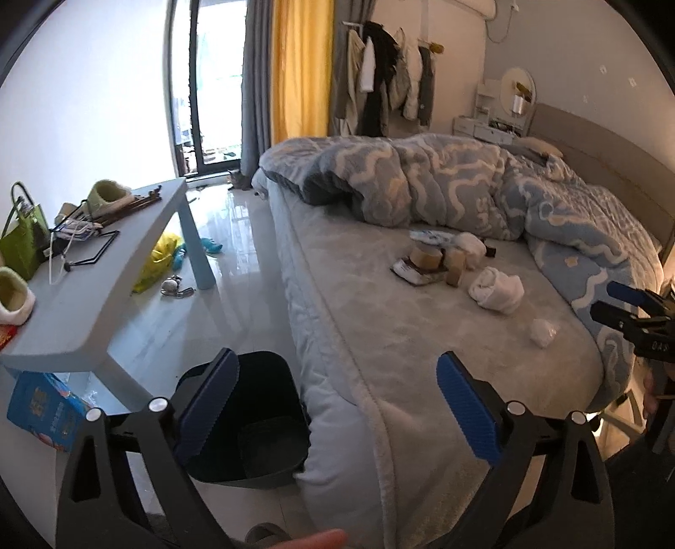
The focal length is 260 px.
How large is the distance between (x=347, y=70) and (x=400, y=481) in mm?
2005

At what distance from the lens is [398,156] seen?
44.3 centimetres

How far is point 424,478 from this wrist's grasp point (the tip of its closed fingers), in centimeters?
16.7

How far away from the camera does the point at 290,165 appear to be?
0.628m

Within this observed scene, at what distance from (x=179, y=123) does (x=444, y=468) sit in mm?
2603

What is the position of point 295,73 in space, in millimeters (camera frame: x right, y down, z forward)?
(-287, -1476, 1405)

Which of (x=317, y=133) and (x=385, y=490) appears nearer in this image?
(x=385, y=490)

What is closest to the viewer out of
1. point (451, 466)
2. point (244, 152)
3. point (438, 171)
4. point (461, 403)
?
point (461, 403)

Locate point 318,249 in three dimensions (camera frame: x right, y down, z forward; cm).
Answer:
(-2.7, -5.1, 42.7)

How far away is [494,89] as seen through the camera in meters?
1.677

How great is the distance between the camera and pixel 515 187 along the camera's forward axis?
1.520ft

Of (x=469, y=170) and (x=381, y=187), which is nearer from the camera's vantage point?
(x=381, y=187)

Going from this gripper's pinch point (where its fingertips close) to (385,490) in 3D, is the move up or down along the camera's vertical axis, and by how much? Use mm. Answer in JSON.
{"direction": "down", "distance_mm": 155}

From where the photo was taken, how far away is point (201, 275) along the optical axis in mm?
951

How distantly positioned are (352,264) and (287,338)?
51.2cm

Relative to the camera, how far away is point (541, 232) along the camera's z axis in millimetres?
419

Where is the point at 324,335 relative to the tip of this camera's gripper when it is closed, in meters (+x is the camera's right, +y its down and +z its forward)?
(-0.013, 0.033, 0.183)

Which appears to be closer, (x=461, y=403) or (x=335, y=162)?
(x=461, y=403)

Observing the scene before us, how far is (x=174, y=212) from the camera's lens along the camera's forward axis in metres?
0.611

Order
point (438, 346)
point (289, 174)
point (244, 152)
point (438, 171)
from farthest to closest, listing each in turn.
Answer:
point (244, 152), point (289, 174), point (438, 171), point (438, 346)

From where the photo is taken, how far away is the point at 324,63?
1.415 metres

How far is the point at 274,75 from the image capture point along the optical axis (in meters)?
1.404

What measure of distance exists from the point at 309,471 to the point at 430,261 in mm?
322

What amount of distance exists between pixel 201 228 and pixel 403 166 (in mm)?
1294

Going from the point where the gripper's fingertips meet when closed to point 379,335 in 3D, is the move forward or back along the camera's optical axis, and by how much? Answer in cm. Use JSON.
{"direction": "forward", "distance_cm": 14.9}

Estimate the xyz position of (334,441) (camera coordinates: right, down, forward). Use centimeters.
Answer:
(-0.1, 17.3, 24.1)

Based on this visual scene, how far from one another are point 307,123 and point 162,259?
1.435 m
